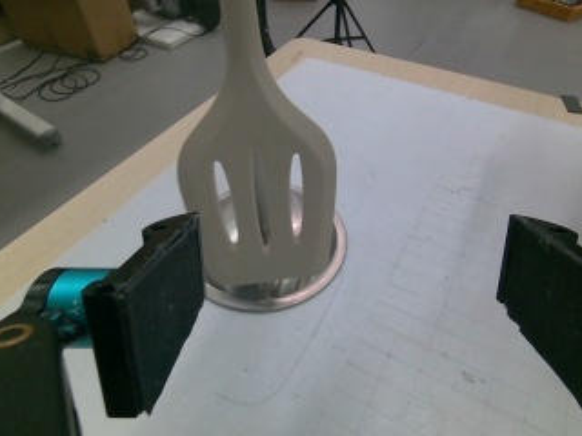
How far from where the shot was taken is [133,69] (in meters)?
1.903

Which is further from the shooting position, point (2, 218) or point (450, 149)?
point (2, 218)

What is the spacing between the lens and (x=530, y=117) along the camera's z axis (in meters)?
0.484

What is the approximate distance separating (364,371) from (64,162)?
1.486 metres

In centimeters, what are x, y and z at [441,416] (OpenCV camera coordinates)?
(9.9, 13.2, 25.4)

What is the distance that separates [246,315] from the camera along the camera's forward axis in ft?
1.020

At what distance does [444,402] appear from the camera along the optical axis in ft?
0.851

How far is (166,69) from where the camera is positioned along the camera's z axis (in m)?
1.895

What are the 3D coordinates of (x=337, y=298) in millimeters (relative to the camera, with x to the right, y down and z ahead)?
(38, 65, 318)

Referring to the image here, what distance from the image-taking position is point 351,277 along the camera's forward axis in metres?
0.331

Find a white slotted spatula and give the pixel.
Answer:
[257, 171]

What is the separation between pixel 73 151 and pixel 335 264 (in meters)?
1.453

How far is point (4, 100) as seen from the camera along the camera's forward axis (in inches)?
63.61

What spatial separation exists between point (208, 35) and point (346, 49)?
1.728 metres

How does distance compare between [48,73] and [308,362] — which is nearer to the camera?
[308,362]

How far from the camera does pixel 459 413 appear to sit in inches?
10.02

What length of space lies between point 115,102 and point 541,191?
1716 mm

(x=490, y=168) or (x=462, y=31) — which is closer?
(x=490, y=168)
